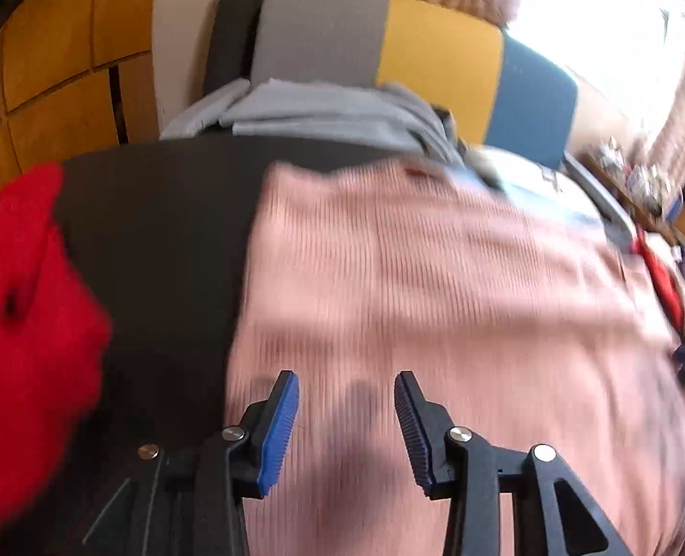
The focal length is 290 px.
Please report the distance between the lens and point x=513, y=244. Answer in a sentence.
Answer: Seen from the camera, point x=513, y=244 lies at a depth of 19.3 cm.
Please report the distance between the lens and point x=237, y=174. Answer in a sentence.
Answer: Seen from the camera, point x=237, y=174 lies at a depth of 27.5 cm.
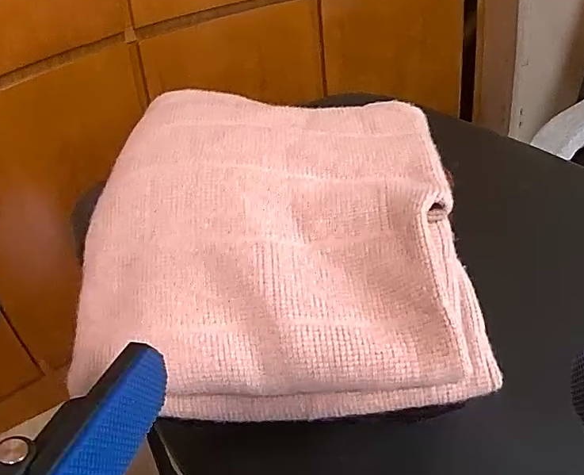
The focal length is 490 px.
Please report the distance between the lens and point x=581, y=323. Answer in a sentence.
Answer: Seen from the camera, point x=581, y=323 lies at a depth of 35.9 cm.
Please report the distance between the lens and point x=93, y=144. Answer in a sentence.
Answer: Seen from the camera, point x=93, y=144 lies at a depth of 77.0 cm.
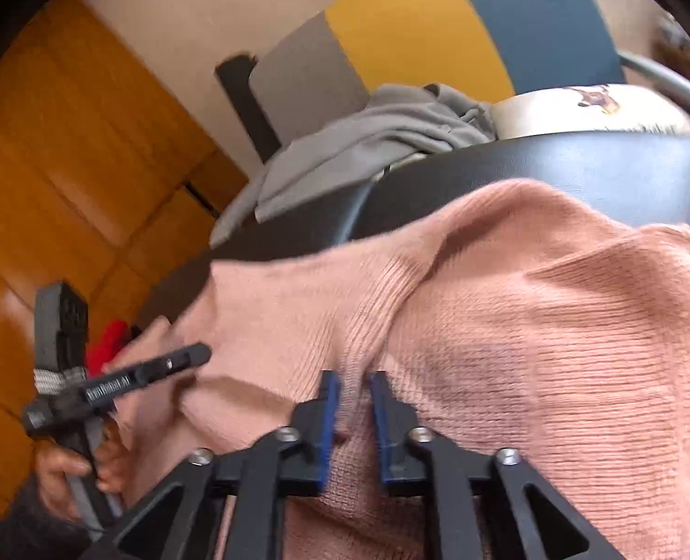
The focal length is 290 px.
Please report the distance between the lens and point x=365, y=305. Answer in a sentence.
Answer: Seen from the camera, point x=365, y=305 lies at a depth of 13.6 cm.
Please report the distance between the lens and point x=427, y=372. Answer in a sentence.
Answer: Seen from the camera, point x=427, y=372 lies at a depth of 11.6 cm.
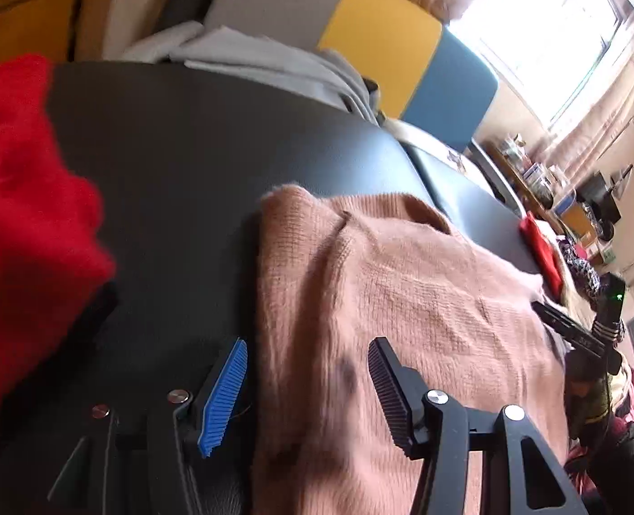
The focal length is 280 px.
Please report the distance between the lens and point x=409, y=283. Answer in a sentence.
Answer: Seen from the camera, point x=409, y=283 lies at a depth of 17.8 cm.
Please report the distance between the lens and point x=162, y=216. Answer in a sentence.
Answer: Seen from the camera, point x=162, y=216 lies at a depth of 16.5 cm.
